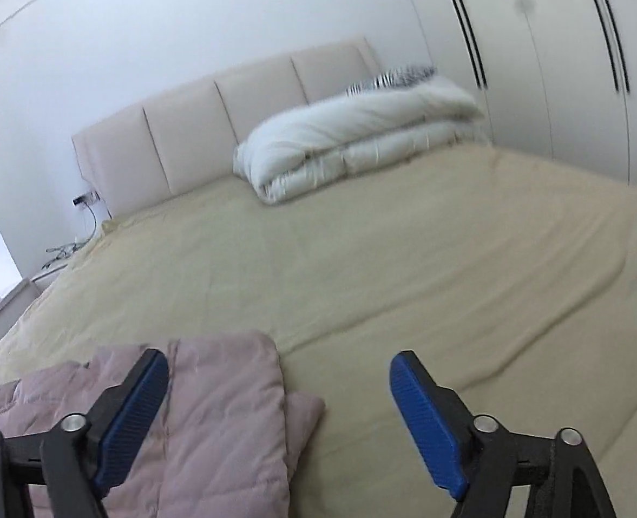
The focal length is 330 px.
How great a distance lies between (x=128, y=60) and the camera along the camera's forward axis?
5.585 ft

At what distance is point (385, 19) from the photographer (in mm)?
1887

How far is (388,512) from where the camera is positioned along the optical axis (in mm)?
179

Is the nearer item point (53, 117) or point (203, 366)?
point (203, 366)

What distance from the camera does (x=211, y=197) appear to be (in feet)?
4.86

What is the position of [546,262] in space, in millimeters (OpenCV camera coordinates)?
(320, -1, 398)

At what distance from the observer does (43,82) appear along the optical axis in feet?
5.17

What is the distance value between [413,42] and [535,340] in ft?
7.71

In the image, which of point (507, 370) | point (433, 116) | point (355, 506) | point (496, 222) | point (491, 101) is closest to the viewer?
point (355, 506)

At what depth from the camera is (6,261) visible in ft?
5.10

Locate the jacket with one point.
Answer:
(201, 459)

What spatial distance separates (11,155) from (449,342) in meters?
2.66

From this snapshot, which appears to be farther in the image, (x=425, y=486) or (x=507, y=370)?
(x=507, y=370)

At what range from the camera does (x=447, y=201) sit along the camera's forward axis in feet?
2.25

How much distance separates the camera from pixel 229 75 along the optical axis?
1781 mm

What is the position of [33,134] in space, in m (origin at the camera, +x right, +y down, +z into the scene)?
(-1.990, -0.948, 1.683)

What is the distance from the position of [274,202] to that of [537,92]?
4.708ft

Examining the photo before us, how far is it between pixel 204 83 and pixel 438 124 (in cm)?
139.2
